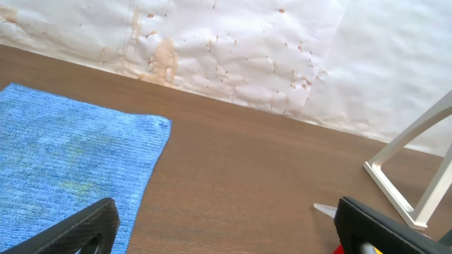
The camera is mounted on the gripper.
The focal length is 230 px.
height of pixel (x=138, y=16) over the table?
149 millimetres
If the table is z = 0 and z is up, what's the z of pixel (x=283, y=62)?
139 millimetres
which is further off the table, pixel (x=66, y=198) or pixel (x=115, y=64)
pixel (x=115, y=64)
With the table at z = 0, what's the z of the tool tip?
172 millimetres
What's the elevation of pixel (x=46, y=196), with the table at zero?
0 millimetres
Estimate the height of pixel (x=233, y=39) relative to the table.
159 millimetres
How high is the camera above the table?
249 millimetres
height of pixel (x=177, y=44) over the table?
110 millimetres
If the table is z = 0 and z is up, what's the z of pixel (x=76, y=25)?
91 millimetres
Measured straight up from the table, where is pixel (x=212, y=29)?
169 millimetres
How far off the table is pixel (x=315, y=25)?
242 millimetres
